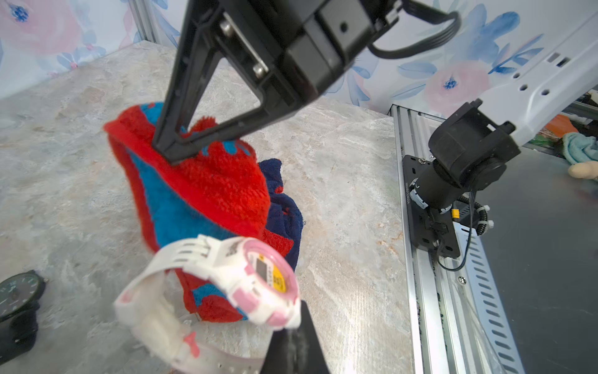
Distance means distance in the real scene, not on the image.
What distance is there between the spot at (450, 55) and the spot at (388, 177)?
approx. 33.5 cm

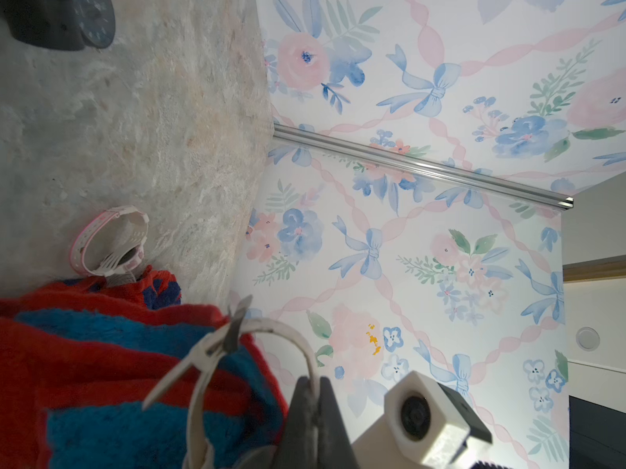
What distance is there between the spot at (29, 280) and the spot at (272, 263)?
approx. 57.3 cm

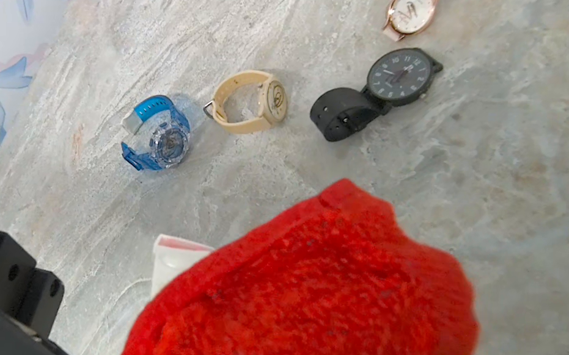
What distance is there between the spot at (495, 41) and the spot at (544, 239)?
approx. 12.4 cm

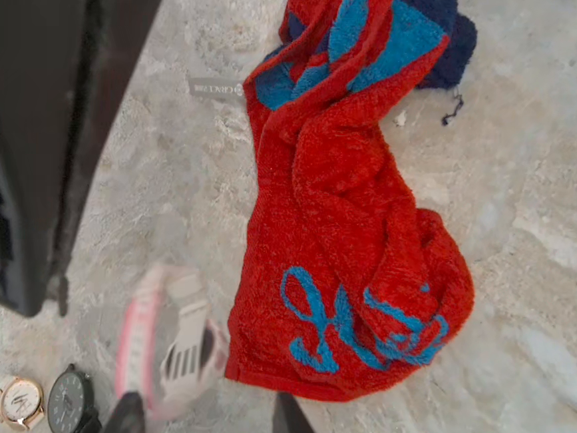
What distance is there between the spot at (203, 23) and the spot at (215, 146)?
approx. 10.5 cm

